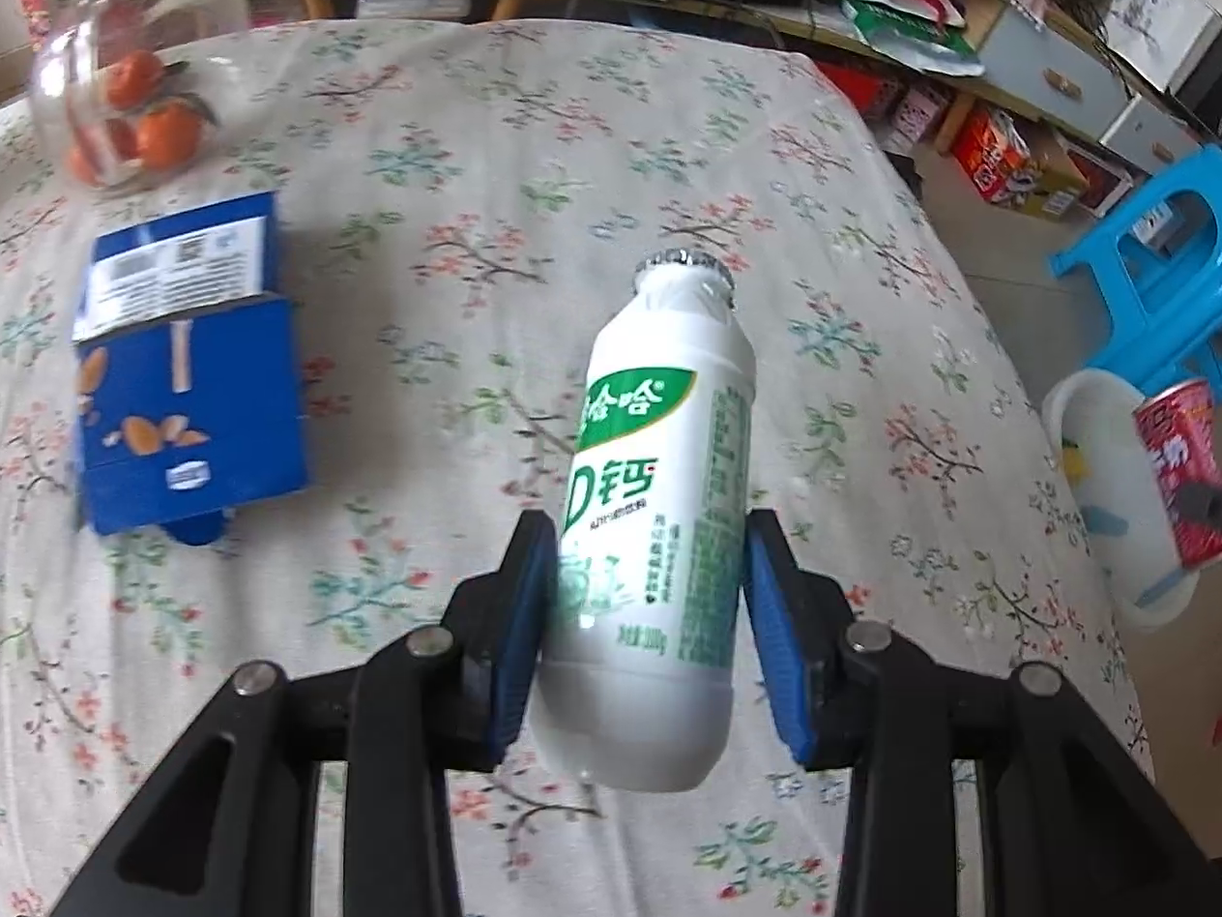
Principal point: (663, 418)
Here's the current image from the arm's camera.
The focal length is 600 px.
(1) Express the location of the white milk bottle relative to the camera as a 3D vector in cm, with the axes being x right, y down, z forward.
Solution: (-0.2, 5.2, 8.4)
